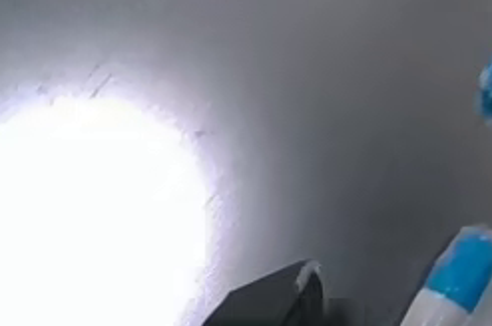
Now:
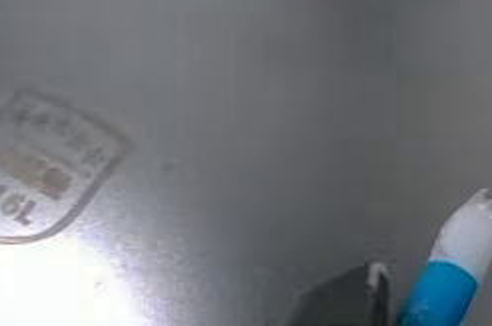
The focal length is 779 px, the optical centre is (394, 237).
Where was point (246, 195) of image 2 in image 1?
out of view
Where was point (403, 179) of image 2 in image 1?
out of view
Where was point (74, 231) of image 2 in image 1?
out of view
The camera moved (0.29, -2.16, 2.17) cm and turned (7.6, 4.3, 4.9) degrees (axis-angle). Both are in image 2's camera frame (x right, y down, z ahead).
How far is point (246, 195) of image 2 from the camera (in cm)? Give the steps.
Same point in image 1: out of view, so can't triangulate
Depth ~ 11.1 cm
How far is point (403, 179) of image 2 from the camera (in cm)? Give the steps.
Same point in image 1: out of view, so can't triangulate
Depth ~ 11.4 cm
